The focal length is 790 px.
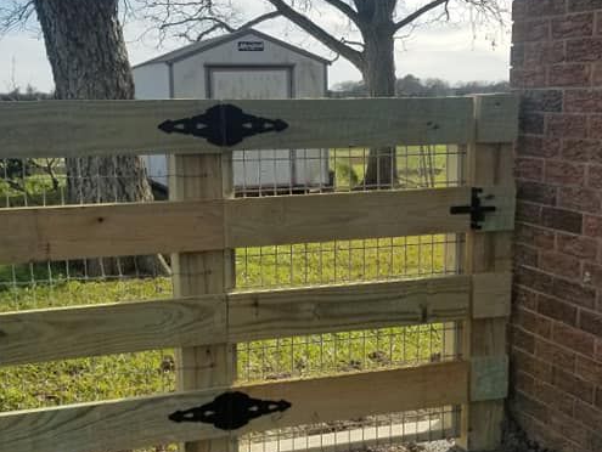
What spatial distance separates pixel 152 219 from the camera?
2700mm

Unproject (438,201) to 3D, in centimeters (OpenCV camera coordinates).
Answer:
(54, -10, 310)

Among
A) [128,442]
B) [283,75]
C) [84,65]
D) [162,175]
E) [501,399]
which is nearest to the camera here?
[128,442]

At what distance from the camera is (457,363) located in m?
3.26

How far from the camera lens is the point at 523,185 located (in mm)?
3260

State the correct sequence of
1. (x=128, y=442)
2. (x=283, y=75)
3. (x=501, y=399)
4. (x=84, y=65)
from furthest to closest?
(x=283, y=75) → (x=84, y=65) → (x=501, y=399) → (x=128, y=442)

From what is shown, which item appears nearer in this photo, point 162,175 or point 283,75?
point 162,175

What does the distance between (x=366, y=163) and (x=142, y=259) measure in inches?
119

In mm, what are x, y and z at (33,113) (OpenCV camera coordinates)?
(-876, -367, 2577)

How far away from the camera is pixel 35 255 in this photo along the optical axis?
2583 millimetres

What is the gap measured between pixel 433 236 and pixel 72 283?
277 cm

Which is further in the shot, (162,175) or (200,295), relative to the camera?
(162,175)

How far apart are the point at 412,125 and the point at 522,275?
0.81 meters

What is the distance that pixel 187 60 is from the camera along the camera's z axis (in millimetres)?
15057

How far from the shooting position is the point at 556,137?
3.09m

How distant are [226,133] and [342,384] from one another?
1.08 meters

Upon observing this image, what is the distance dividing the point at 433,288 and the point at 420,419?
2.45 ft

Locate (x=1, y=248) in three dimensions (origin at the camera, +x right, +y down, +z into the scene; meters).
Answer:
(-0.98, 0.07, 2.56)

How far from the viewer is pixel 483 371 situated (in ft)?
10.8

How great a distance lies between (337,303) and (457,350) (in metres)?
0.66

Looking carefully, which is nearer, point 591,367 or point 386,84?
point 591,367

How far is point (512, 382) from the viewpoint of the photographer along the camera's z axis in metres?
3.39

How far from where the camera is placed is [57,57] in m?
6.75
